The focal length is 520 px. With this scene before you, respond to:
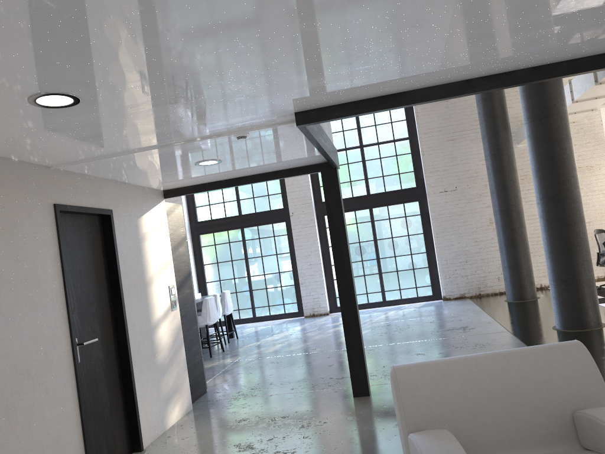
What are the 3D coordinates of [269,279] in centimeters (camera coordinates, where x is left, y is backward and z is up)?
(76, -1212, -102)

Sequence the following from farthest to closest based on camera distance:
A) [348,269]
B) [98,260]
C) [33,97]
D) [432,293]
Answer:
[432,293], [348,269], [98,260], [33,97]

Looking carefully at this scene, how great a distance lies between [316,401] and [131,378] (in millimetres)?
1750

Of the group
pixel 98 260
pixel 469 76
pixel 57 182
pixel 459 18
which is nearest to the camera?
pixel 459 18

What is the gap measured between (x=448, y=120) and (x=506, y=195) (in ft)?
7.91

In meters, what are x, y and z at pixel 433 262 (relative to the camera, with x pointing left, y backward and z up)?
(-2.85, -11.41, -0.59)

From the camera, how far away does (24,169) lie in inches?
135

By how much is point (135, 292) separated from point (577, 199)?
533cm

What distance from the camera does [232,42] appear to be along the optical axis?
6.75 ft

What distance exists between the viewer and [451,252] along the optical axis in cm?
1110

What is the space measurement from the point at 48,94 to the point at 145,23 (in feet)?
2.56

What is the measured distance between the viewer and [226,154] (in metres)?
4.14

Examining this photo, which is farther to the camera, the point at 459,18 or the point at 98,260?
the point at 98,260

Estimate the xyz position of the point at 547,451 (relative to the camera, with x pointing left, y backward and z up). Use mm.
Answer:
(-1130, -2418, -1000)

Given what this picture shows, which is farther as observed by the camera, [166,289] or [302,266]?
[302,266]

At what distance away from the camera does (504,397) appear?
8.26 ft

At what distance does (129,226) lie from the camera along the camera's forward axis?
467cm

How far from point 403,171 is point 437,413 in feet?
31.2

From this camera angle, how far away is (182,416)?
5.17 meters

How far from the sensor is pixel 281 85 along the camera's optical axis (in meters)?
2.65

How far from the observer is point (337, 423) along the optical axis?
4314 mm

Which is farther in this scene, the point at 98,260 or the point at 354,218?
the point at 354,218

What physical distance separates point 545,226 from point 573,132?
16.7 feet
